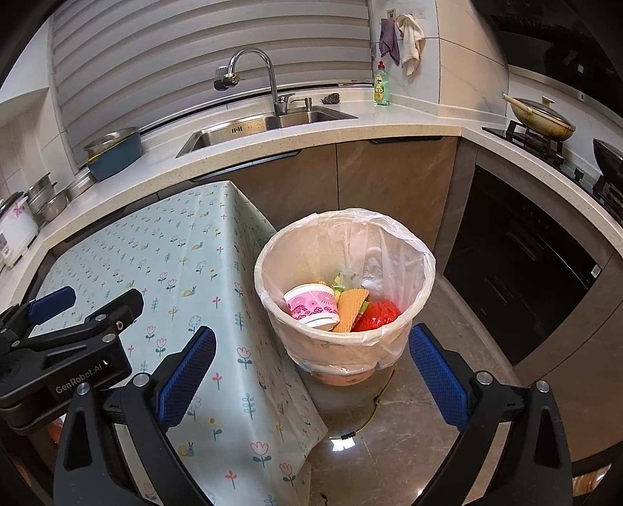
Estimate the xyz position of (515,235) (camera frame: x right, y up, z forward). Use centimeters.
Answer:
(68.4, 8.9, 60.1)

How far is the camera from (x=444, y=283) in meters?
1.08

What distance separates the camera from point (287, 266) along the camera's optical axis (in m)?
0.41

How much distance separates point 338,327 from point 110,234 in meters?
0.59

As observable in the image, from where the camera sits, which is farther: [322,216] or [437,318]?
[437,318]

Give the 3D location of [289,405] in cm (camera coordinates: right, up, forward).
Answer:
(-2.8, -17.8, 26.0)

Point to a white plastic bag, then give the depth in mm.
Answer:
(423, 265), 318 mm

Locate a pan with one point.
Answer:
(541,121)

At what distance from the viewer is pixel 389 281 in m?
0.43

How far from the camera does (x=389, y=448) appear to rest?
2.094 feet

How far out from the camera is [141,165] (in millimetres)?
640

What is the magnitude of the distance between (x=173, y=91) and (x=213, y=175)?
711 millimetres

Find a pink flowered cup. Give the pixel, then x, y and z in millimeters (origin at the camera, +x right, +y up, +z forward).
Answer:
(312, 306), at (-1, -70, 379)

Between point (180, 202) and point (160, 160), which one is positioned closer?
point (180, 202)

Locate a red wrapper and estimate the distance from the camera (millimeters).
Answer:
(378, 315), 376 millimeters

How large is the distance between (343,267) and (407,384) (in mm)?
654

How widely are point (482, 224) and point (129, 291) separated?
1.00 m

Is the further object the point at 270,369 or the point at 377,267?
the point at 377,267

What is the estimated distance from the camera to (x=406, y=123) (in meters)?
0.60

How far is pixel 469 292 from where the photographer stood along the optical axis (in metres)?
0.92

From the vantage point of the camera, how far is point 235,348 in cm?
22.4
